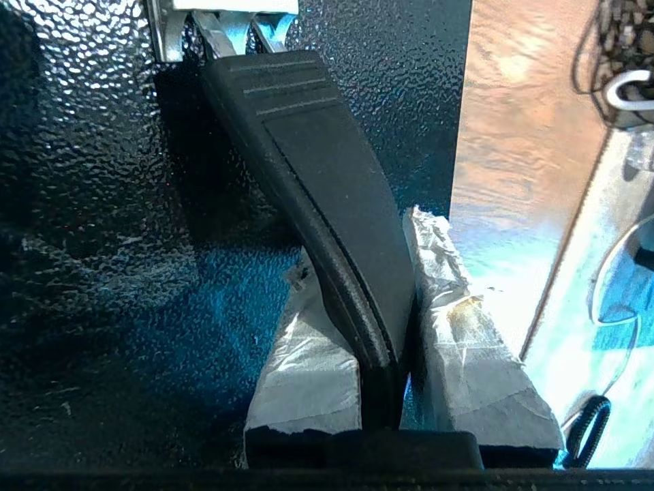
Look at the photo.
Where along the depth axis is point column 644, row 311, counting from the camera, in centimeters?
Around 98.2 cm
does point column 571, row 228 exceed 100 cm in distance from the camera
Nope
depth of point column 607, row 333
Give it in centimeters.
Around 92.7 cm
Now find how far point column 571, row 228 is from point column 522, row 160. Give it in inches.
Around 8.1 in
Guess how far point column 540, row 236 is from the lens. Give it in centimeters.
Around 71.7 cm
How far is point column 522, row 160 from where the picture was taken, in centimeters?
Around 63.9 cm
